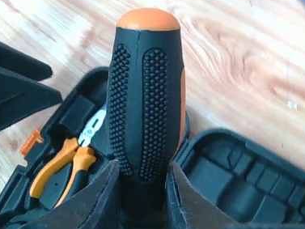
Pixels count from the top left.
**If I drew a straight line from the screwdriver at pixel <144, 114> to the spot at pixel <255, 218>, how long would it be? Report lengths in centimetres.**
18.5 cm

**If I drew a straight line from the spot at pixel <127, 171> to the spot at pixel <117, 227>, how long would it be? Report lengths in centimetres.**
2.3 cm

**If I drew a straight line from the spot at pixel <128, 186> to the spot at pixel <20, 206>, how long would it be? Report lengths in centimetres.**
26.3 cm

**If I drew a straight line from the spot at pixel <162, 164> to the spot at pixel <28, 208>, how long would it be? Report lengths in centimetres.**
26.6 cm

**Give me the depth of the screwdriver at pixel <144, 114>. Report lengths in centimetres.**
11.5 cm

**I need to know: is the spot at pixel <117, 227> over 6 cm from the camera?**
Yep

